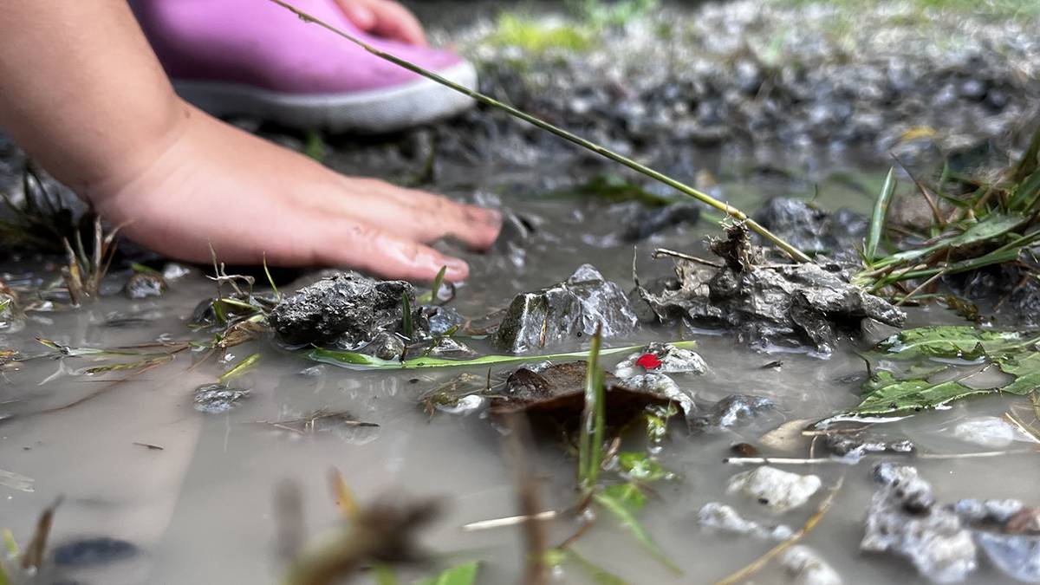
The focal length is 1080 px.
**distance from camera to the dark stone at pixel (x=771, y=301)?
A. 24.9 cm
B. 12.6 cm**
A.

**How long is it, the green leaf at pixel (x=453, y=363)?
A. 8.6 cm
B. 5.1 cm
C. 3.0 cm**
A.

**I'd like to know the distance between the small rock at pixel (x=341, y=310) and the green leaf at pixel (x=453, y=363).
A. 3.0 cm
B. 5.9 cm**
A.

